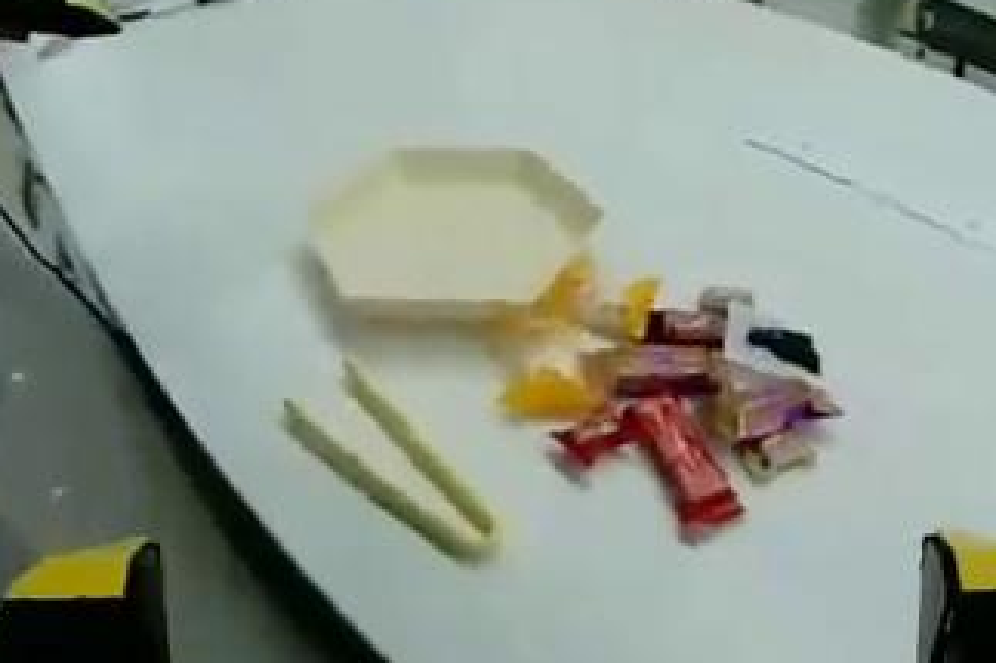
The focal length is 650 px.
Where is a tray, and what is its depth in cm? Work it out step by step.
Position in the image: (442, 232)
Endpoints: (312, 234), (590, 234)
Span in pixels = 590 - 312 = 278 px
Physical span ≈ 20.7 cm
Depth = focal length * physical span / span in pixels = 650 * 20.7 / 278 = 48.4 cm
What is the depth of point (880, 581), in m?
0.27
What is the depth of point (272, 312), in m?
0.41
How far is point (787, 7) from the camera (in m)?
2.33
